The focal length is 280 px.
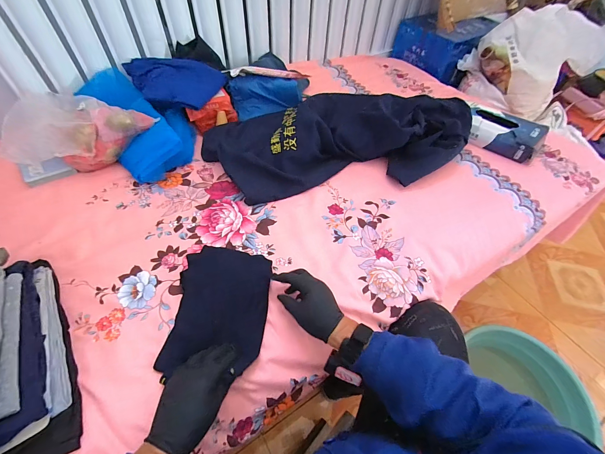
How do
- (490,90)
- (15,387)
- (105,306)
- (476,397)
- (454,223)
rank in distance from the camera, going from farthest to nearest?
1. (490,90)
2. (454,223)
3. (105,306)
4. (15,387)
5. (476,397)

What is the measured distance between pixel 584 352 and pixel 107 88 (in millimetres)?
1665

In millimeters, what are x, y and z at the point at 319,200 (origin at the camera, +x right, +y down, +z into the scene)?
(38, -61, 633)

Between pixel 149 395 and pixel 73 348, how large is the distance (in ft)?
0.494

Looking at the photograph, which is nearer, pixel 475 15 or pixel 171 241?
pixel 171 241

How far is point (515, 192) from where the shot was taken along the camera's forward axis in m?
0.679

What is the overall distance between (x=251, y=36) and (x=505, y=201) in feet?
2.957

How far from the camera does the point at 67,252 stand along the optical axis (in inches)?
21.45

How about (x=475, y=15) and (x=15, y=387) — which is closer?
(x=15, y=387)

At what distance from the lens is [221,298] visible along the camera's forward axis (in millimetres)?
471

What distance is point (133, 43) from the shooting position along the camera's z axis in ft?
2.525

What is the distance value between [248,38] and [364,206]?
0.716 meters

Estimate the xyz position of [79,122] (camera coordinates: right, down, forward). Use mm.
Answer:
(-518, -242, 645)

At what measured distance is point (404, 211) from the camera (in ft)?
2.034

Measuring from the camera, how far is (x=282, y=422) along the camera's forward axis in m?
0.761

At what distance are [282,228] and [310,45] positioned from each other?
2.757ft

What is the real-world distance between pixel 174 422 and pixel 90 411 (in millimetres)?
143

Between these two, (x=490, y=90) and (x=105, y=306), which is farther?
(x=490, y=90)

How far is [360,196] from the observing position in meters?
0.648

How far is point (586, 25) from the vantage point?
100.9cm

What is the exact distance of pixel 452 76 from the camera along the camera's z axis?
114.6 centimetres

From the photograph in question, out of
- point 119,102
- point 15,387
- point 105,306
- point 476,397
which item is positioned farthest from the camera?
point 119,102

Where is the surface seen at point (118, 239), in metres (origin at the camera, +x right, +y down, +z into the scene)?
(-0.371, 0.026, 0.559)
